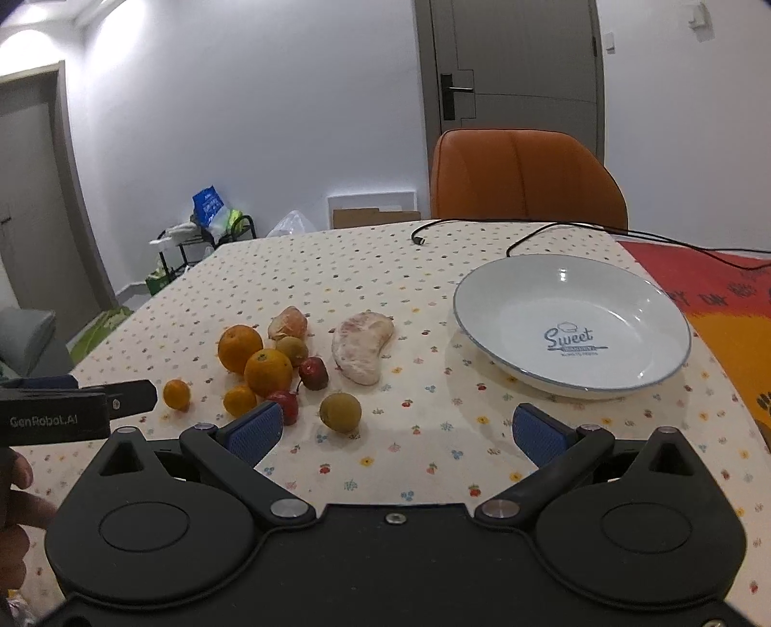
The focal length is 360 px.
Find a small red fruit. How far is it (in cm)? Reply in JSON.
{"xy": [287, 397], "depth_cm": 23.3}
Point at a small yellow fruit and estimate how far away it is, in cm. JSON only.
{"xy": [239, 399], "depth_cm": 23.6}
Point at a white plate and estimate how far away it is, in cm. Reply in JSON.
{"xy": [577, 327], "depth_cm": 29.3}
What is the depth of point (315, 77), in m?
1.422
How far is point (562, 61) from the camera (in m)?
1.212
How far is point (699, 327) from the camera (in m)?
0.279
